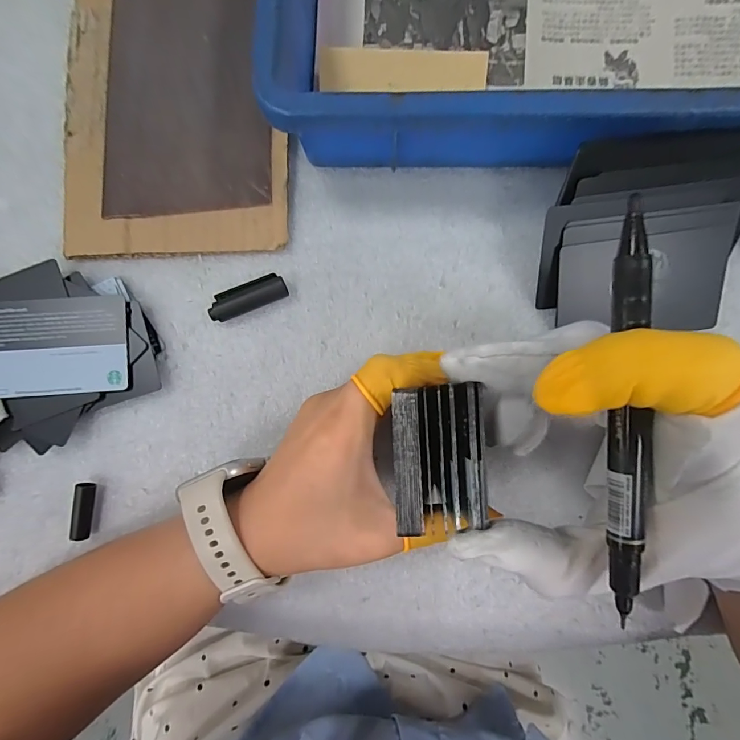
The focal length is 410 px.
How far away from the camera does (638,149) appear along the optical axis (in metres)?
0.20

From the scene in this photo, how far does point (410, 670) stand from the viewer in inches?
12.91

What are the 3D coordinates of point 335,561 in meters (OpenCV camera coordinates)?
(-0.014, 0.081, 0.170)

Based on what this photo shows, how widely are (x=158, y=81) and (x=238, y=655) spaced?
41.9 centimetres

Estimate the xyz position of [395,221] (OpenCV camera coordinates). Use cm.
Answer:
(1.5, -8.6, 24.2)

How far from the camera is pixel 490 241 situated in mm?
240

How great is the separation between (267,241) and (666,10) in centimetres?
26.0

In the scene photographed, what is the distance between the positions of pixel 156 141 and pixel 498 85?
197mm

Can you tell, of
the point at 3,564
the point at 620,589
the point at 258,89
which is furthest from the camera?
the point at 3,564

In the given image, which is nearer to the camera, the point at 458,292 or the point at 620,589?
the point at 620,589

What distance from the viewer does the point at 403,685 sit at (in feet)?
1.07

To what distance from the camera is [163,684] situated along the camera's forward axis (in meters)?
0.35

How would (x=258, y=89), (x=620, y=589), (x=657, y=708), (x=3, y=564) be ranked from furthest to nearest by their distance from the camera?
1. (x=657, y=708)
2. (x=3, y=564)
3. (x=258, y=89)
4. (x=620, y=589)

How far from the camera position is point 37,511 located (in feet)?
0.74

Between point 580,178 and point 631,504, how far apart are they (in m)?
0.16

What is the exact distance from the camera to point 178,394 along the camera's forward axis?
232 millimetres

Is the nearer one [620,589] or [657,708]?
[620,589]

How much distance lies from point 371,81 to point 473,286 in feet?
0.42

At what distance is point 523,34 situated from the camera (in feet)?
0.81

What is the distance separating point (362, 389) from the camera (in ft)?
0.55

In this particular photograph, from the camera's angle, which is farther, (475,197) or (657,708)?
(657,708)

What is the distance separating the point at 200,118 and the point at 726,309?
0.31 meters

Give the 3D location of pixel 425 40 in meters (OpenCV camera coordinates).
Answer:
(0.032, -0.190, 0.245)
